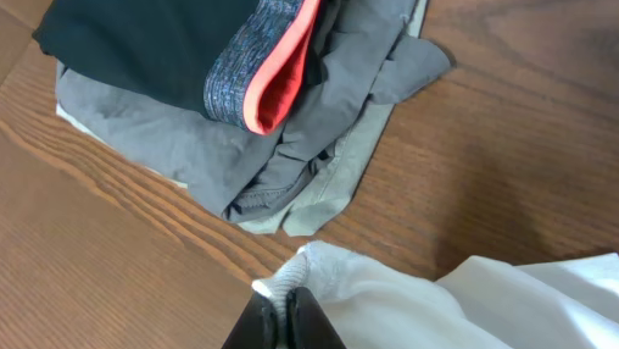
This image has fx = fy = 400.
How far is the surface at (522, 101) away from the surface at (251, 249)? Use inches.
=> 8.6 in
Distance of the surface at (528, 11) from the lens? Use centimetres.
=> 29.8 cm
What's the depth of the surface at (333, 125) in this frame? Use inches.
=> 11.0 in
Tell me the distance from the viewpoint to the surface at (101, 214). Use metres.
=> 0.362 m
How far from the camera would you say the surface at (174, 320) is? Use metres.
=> 0.304 m
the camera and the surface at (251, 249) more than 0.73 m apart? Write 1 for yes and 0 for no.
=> 0
